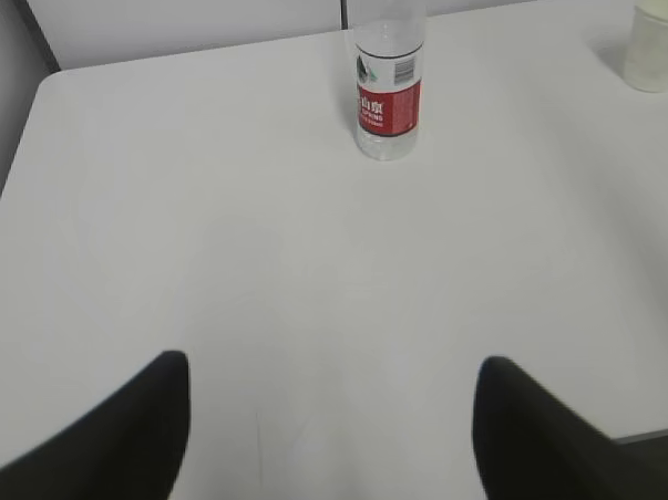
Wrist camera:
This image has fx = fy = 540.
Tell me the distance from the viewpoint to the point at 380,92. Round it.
Roughly 19 in.
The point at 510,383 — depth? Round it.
It's roughly 4 in from the lens.
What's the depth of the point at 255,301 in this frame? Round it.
It's roughly 18 in from the lens.
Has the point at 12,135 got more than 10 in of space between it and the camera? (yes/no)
Yes.
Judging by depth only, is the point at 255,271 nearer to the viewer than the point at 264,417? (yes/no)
No.
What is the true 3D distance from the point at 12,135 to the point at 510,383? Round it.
It comes to 29 in.
